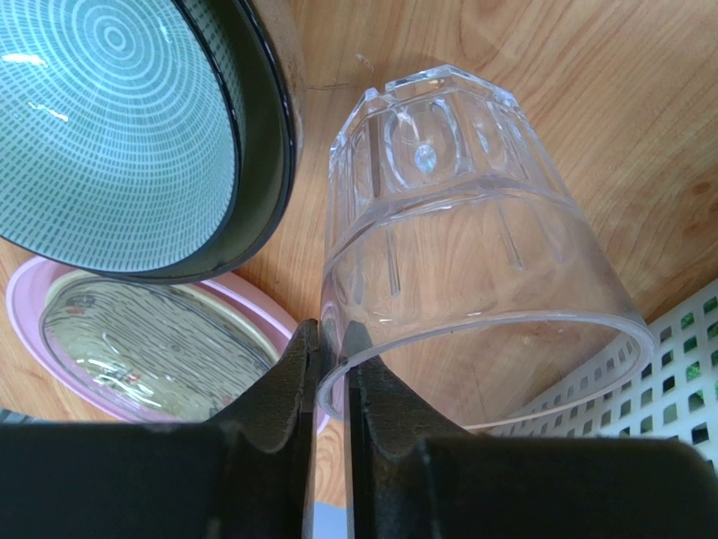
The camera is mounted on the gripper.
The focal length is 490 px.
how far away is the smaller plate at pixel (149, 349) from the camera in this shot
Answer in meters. Maybe 0.303 meters.
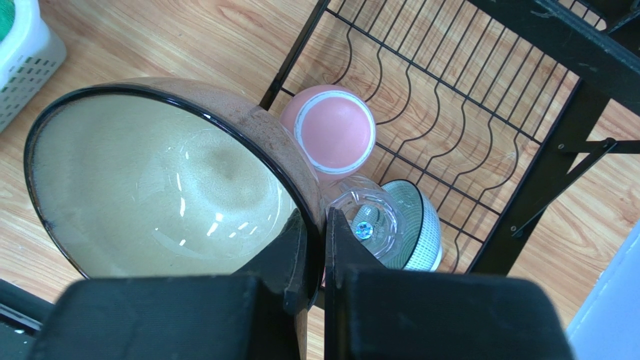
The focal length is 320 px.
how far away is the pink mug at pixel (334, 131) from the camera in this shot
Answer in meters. Maybe 0.222 meters.
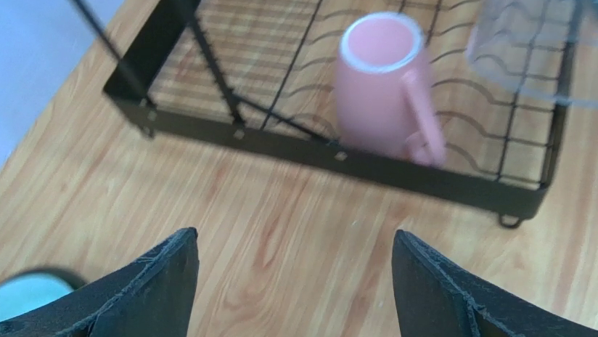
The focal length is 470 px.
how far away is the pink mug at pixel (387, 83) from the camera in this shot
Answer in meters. Maybe 0.334 meters.
